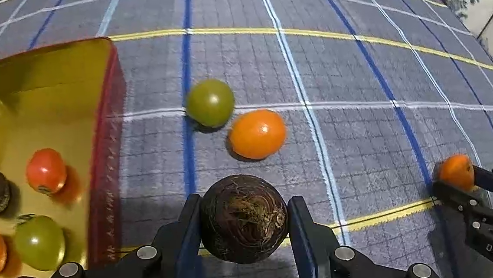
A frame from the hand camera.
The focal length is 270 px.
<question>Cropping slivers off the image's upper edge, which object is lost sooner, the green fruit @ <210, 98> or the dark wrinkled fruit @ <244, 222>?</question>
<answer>the green fruit</answer>
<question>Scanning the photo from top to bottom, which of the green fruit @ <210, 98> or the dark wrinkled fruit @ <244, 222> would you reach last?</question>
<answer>the dark wrinkled fruit</answer>
